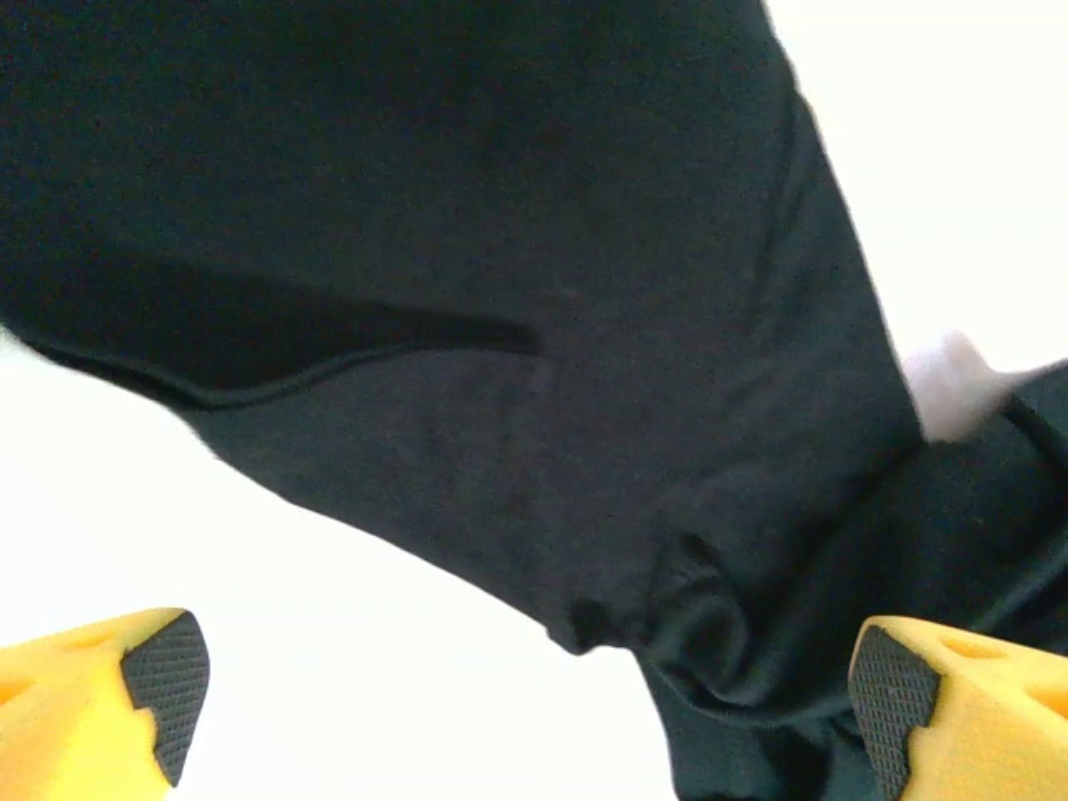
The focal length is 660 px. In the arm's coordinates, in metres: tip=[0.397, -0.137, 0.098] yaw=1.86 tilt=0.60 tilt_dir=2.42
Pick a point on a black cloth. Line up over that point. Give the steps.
Black cloth: pixel (498, 279)
Spot straight below the gripper: (362, 498)
Gap right in the image ≈ 0.038 m
Gap up in the image ≈ 0.054 m
Image right, in the arm's axes = (cos(yaw), sin(yaw)) = (cos(1.86), sin(1.86)) = (-0.285, 0.958)
Image up, in the arm's axes = (-sin(yaw), cos(yaw)) = (-0.958, -0.285)
Move = gap right × image right + gap up × image up = 0.038 × (-0.285, 0.958) + 0.054 × (-0.958, -0.285) = (-0.063, 0.021) m
New position = tip + move = (0.397, -0.137) + (-0.063, 0.021) = (0.334, -0.116) m
Distance to move = √((-0.063)² + 0.021²) = 0.066 m
Lined up to begin with (within 0.02 m)? 0.066 ≥ 0.02, so no
